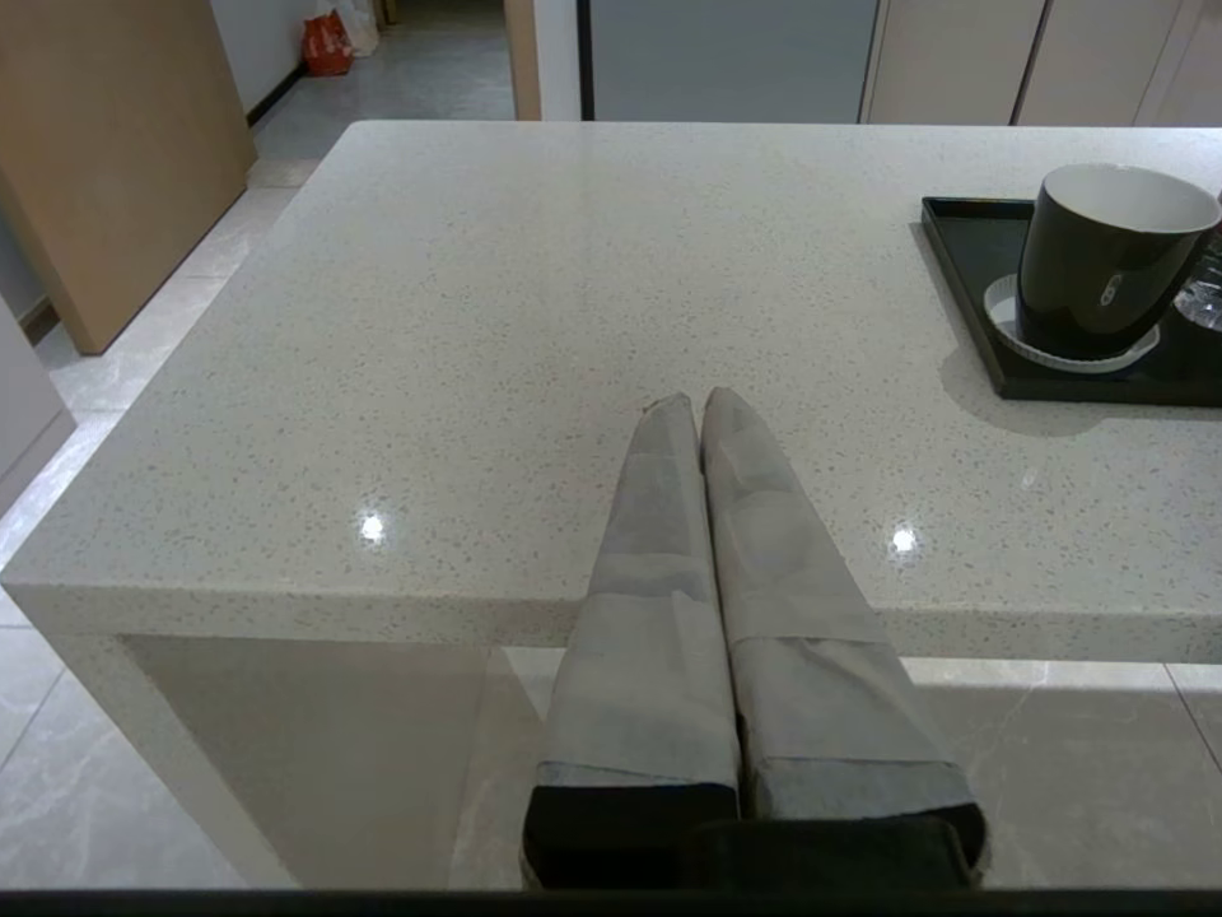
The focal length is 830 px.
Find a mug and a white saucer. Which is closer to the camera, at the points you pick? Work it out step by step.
Mug: pixel (1125, 218), depth ~ 45.4 cm
White saucer: pixel (1002, 291), depth ~ 54.4 cm
Comparison: 45.4 < 54.4
Closer: mug
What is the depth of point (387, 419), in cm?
46.2
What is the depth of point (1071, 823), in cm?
108.4
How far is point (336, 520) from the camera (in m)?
0.402
